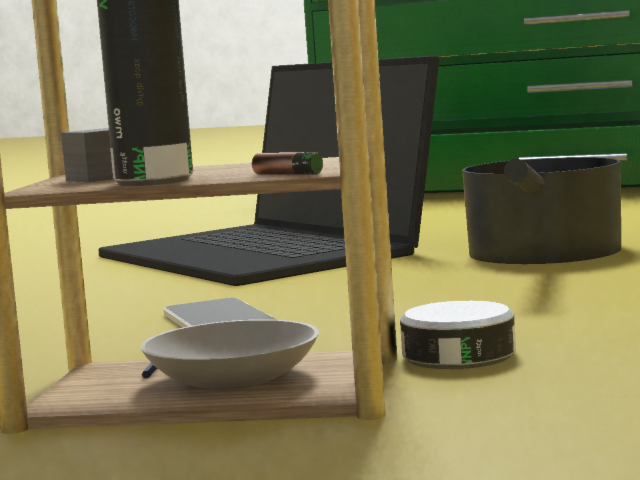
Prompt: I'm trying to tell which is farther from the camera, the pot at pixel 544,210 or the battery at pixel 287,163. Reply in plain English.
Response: The pot is more distant.

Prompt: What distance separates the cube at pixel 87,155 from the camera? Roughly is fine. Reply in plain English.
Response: The cube at pixel 87,155 sits about 91 cm away.

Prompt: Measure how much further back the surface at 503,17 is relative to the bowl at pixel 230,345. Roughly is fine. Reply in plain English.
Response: The gap is 103 cm.

